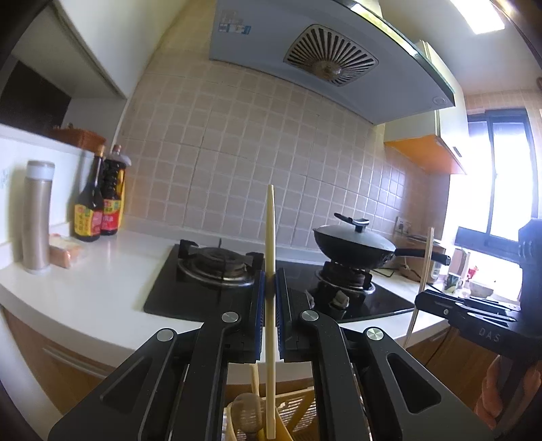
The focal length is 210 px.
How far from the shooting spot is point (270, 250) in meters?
0.127

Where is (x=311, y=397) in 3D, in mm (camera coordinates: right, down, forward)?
(44, 186, 164)

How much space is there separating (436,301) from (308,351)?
0.538ft

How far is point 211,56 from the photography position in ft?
2.056

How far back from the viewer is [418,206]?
3.733ft

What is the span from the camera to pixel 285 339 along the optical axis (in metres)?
0.072

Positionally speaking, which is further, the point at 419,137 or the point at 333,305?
the point at 419,137

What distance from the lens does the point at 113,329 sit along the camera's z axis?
0.195m

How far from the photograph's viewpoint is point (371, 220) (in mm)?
1016

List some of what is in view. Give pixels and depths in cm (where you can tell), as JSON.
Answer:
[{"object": "yellow utensil holder", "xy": [298, 410]}, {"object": "wooden spoon", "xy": [247, 412]}, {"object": "pale chopstick", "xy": [270, 237], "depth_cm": 13.0}]

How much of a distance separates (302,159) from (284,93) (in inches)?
12.24

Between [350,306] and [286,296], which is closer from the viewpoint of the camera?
[286,296]

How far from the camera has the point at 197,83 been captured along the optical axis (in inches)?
26.14

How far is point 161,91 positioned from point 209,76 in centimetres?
20.6

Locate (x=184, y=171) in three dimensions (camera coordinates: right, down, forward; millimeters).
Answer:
(-324, -203, 717)

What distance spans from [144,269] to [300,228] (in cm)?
65.1

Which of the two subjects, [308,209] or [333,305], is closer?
[333,305]

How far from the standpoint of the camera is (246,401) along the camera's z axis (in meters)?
0.130
